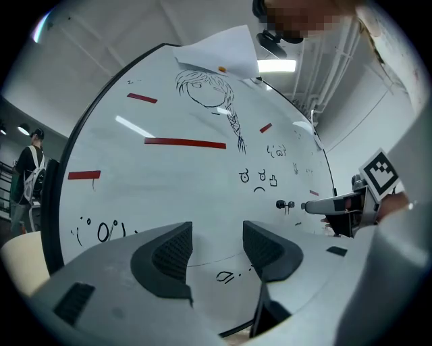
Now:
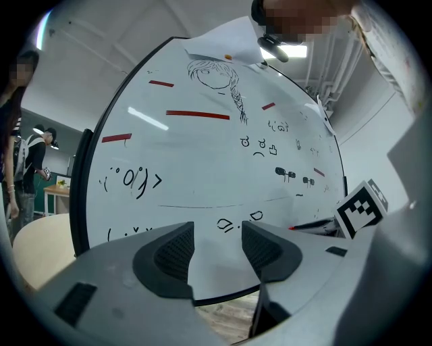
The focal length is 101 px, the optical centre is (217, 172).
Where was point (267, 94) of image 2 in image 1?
[264, 113]
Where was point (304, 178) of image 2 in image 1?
[302, 204]
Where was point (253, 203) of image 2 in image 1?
hidden
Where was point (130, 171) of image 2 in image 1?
[104, 225]
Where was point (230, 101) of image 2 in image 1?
[226, 123]
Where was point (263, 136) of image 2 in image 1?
[263, 166]
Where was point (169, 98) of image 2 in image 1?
[151, 118]
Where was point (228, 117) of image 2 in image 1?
[224, 146]
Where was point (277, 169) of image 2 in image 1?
[277, 202]
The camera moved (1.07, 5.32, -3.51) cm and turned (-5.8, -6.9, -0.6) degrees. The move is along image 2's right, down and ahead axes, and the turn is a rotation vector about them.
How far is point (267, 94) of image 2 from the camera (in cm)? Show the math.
In image 1: (264, 113)
Lens distortion: too large to triangulate
Estimated depth ≈ 27.2 cm
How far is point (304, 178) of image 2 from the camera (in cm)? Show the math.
In image 1: (302, 204)
Lens distortion: too large to triangulate
Estimated depth ≈ 24.7 cm
